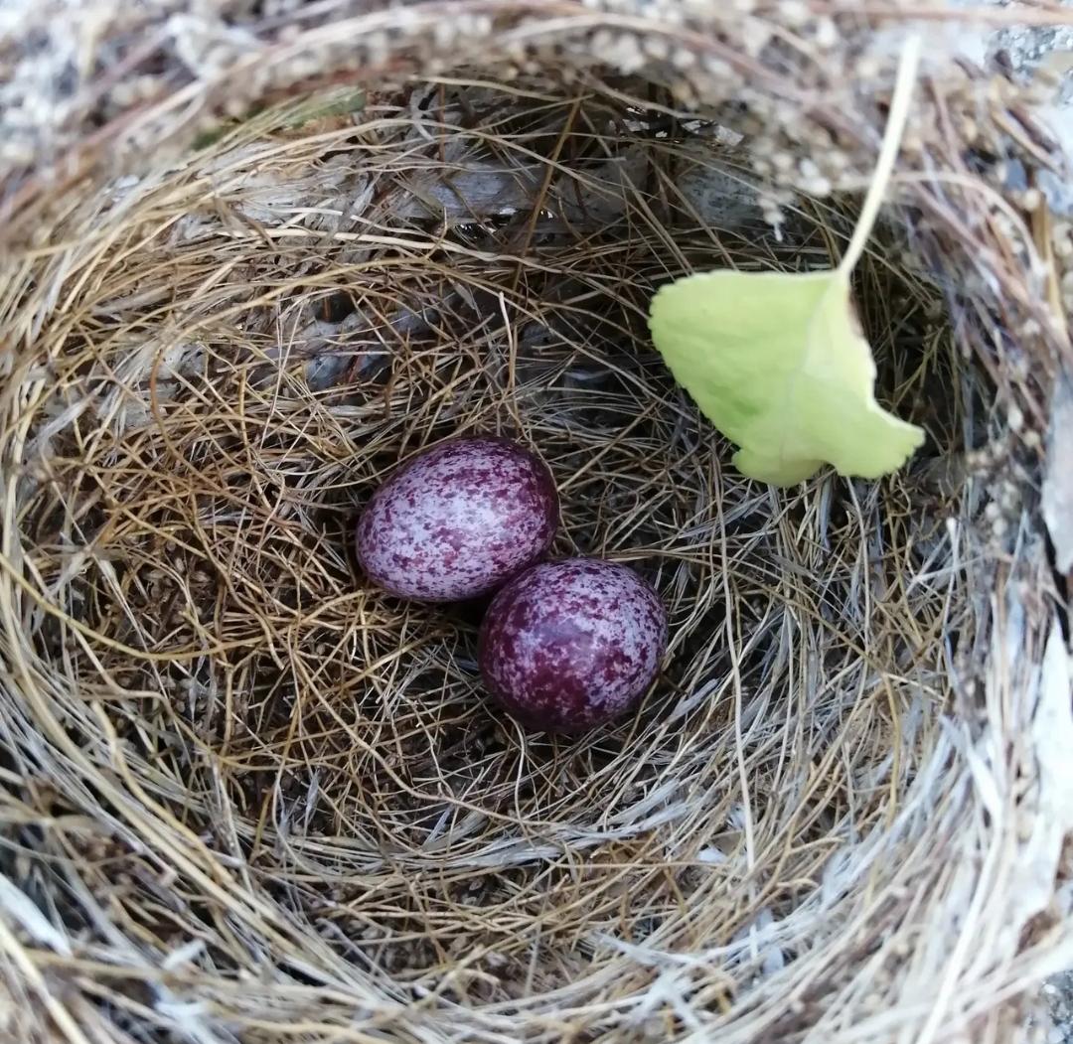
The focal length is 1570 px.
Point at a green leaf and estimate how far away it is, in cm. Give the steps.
Position in the image: (780, 372)
Edges: (673, 282), (898, 467)
Size in pixels = √((898 - 673)² + (467 - 282)²) = 291 px
Physical size ≈ 2.5 cm
Depth = focal length × physical size / size in pixels = 1570 × 2.5 / 291 = 13.5 cm
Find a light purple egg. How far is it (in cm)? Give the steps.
Position in the image: (458, 521)
Edges: (360, 561), (552, 480)
Size in pixels = √((552 - 360)² + (561 - 480)²) = 208 px
Physical size ≈ 2.2 cm
Depth = focal length × physical size / size in pixels = 1570 × 2.2 / 208 = 16.6 cm
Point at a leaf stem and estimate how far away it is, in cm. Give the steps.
Position in the image: (885, 154)
Edges: (846, 276), (920, 36)
Size in pixels = √((920 - 846)² + (276 - 36)²) = 251 px
Physical size ≈ 1.9 cm
Depth = focal length × physical size / size in pixels = 1570 × 1.9 / 251 = 11.9 cm
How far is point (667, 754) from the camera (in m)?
0.17
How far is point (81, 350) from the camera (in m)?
0.16
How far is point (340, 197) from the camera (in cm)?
16.7
